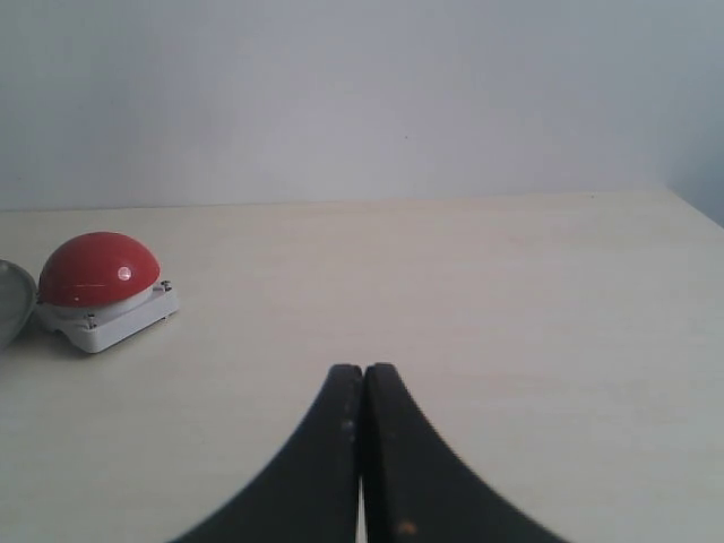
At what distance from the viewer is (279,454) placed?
0.266ft

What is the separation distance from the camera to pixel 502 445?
35.9cm

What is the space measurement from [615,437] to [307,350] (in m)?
0.23

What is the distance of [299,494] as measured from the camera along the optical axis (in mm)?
70

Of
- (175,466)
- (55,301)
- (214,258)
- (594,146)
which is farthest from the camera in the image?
(594,146)

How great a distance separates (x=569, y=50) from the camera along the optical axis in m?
0.62

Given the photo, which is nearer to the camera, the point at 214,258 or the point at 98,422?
the point at 98,422

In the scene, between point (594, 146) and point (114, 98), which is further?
point (594, 146)

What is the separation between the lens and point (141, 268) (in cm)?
45.9

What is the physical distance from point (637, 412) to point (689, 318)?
5.55 inches

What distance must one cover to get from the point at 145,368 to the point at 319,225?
0.27 m

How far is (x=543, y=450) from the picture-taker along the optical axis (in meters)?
0.35

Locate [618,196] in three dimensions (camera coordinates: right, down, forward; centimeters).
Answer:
(32.3, -6.8, 70.3)

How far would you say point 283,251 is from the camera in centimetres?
59.0

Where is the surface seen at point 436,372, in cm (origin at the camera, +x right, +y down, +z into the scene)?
(5.7, 9.2, 41.8)

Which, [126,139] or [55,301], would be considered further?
[126,139]

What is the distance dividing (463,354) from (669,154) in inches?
17.34

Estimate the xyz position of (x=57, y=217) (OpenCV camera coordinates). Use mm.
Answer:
(-362, -39, 672)

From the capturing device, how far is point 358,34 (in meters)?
0.60

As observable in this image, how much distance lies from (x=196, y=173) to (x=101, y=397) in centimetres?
33.8

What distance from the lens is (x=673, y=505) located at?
0.32 metres

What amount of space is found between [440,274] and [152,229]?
0.34 meters

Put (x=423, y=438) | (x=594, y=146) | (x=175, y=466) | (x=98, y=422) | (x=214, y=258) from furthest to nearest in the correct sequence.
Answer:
1. (x=594, y=146)
2. (x=214, y=258)
3. (x=98, y=422)
4. (x=175, y=466)
5. (x=423, y=438)
